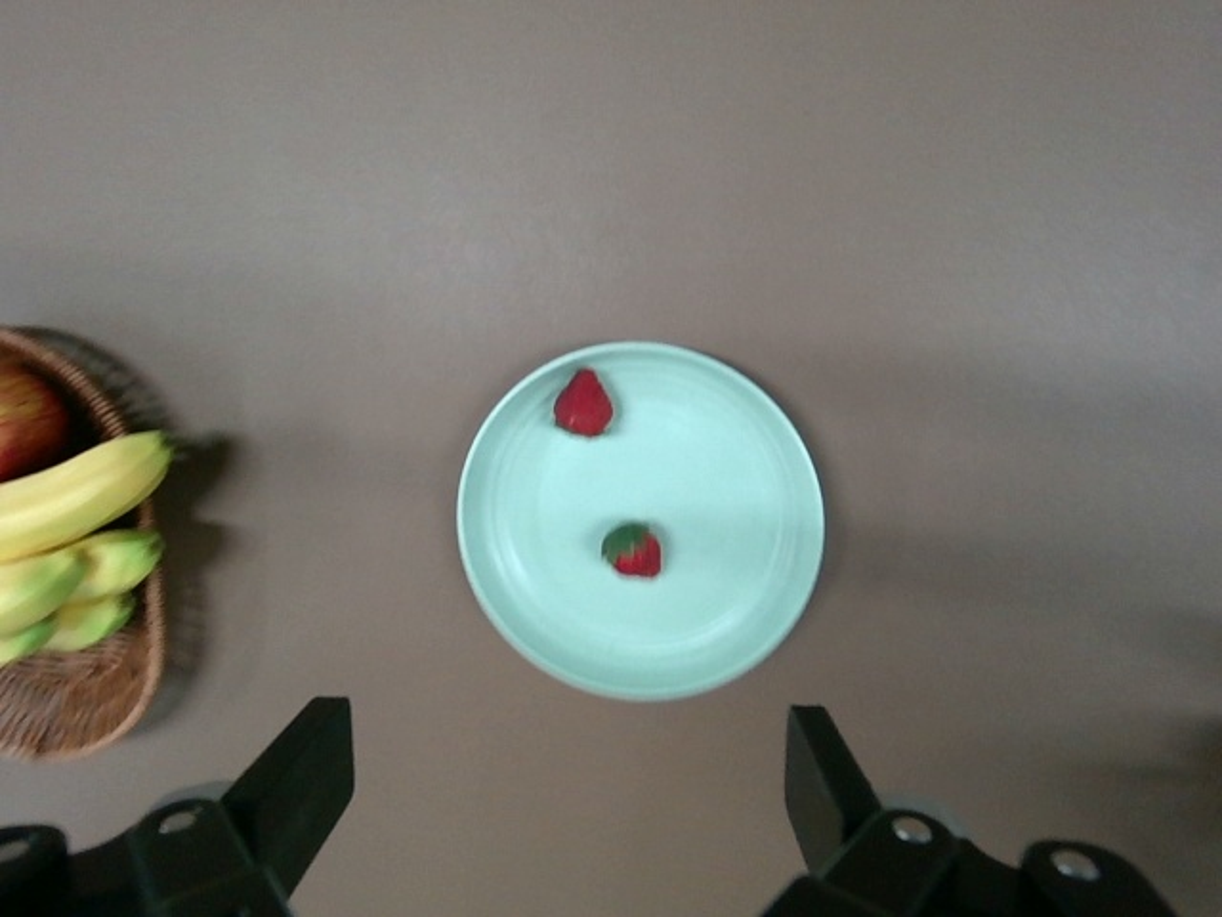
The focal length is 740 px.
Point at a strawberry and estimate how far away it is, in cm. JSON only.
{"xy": [583, 409], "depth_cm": 38.5}
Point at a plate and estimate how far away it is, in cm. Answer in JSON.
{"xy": [701, 459], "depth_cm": 40.9}
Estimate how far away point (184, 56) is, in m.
0.404
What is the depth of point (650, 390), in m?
0.402
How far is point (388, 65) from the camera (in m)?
0.391
